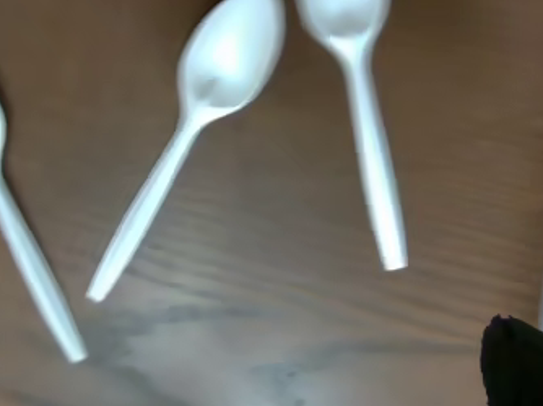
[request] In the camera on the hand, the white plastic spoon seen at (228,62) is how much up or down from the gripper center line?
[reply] up: 0.7cm
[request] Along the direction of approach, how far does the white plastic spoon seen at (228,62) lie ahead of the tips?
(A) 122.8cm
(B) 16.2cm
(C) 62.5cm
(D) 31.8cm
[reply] B
